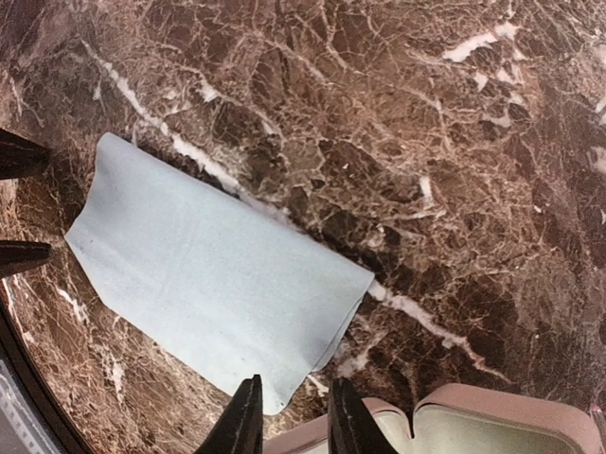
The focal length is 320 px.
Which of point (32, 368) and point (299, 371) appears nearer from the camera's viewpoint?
point (299, 371)

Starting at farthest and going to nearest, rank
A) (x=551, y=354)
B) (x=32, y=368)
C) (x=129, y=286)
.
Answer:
(x=32, y=368)
(x=129, y=286)
(x=551, y=354)

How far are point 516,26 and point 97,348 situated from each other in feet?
0.841

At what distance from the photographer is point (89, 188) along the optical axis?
0.143m

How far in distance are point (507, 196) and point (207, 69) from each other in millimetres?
131

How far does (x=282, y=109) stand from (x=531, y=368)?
0.480 feet

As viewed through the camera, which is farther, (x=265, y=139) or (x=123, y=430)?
(x=123, y=430)

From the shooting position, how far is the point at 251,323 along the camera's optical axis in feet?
0.410

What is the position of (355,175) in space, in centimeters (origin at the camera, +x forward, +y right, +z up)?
(11.4, 2.2, 1.9)

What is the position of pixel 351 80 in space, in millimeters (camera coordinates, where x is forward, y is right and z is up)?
(112, 21, 55)

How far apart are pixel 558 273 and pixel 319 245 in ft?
0.316

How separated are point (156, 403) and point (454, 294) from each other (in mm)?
150

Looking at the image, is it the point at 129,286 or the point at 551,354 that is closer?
the point at 551,354

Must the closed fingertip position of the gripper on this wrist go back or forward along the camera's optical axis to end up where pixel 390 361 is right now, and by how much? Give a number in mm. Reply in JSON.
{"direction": "forward", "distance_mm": 20}

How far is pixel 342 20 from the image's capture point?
0.111m

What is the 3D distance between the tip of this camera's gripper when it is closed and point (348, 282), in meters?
0.043

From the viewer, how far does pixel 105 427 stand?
0.154 m

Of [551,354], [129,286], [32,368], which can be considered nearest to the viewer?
[551,354]

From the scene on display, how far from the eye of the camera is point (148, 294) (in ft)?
0.443

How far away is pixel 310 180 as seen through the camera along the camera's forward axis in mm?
118

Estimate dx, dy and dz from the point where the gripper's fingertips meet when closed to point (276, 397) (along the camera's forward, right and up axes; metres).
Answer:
(0.031, -0.008, -0.020)

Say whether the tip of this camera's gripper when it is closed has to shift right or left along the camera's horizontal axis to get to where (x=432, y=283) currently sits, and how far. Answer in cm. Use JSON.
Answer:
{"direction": "right", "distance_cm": 5.0}

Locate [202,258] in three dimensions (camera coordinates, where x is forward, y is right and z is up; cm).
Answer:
(12.8, -3.7, -1.3)

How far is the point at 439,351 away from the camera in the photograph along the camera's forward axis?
0.109 meters

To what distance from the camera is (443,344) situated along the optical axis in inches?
4.29

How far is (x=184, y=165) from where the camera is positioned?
0.424ft
